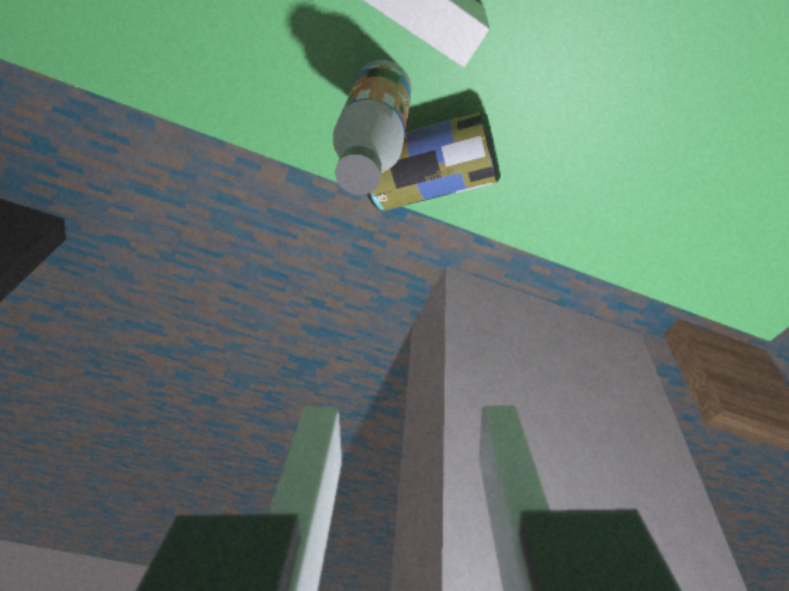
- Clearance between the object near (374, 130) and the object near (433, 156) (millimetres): 8 mm
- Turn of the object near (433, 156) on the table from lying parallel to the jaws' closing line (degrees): 18 degrees
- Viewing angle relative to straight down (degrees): 43 degrees
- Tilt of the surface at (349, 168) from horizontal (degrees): 0 degrees
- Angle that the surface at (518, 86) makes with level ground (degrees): 0 degrees
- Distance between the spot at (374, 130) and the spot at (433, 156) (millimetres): 98 mm
